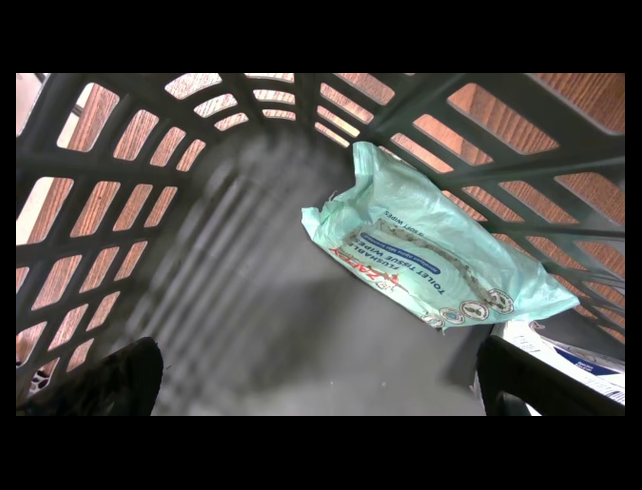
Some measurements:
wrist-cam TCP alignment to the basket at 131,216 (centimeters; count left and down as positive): (8.7, -2.2)
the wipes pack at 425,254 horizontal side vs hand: right
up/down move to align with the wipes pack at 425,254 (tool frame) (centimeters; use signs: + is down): -0.1
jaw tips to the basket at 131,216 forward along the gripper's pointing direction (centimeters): 6.2
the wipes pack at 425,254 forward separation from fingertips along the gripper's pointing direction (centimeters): 6.4
